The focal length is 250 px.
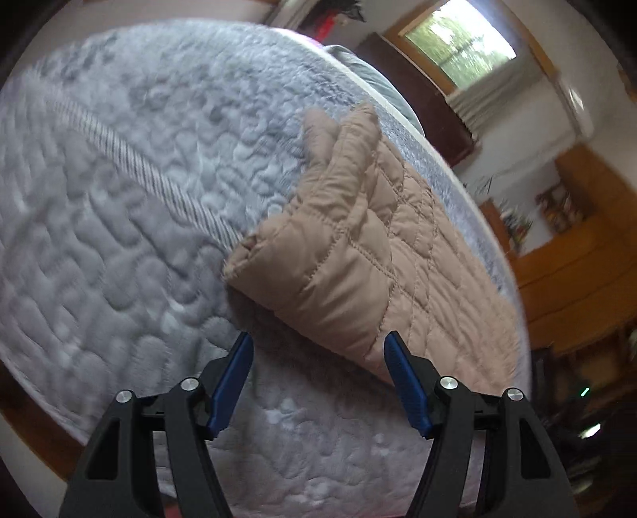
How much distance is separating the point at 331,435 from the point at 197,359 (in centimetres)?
9.5

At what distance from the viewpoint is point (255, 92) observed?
216mm

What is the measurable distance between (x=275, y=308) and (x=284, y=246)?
1.25 inches

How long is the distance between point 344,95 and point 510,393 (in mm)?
505

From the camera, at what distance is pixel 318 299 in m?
0.116

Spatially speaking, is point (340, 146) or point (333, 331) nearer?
point (333, 331)

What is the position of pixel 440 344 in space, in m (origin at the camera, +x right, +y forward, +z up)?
(0.093, 0.162, -0.054)

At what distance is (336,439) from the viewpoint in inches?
5.21

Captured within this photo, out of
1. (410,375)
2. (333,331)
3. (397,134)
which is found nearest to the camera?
(410,375)

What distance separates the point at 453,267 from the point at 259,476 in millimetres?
244

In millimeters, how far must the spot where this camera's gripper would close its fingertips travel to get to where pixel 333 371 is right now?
41

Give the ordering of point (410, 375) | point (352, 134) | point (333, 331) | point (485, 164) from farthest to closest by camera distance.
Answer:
point (485, 164)
point (352, 134)
point (333, 331)
point (410, 375)

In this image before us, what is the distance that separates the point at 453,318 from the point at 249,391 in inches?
6.82

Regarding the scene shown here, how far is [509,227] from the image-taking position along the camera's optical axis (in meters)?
2.372

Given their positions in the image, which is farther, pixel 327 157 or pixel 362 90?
pixel 362 90

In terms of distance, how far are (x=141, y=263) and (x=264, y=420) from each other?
10.7 centimetres

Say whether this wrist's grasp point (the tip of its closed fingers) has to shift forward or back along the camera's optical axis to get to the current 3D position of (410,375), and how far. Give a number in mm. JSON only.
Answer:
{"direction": "back", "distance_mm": 50}

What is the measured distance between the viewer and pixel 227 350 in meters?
0.120

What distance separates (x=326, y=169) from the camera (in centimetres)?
15.5

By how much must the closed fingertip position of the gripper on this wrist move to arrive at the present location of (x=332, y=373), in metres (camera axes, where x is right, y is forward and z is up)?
(0.010, 0.022, -0.033)

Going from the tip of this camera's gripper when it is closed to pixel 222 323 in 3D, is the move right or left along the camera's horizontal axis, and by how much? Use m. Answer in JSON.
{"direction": "left", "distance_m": 0.052}

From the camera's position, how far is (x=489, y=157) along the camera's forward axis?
2180 mm

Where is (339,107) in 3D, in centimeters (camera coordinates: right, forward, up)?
(3.6, 33.4, 26.8)

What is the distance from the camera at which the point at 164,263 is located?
0.114m

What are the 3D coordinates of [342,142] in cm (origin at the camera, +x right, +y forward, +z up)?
(1.9, 17.3, 10.2)

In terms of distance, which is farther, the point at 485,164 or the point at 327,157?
the point at 485,164

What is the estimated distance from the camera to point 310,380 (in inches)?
5.56
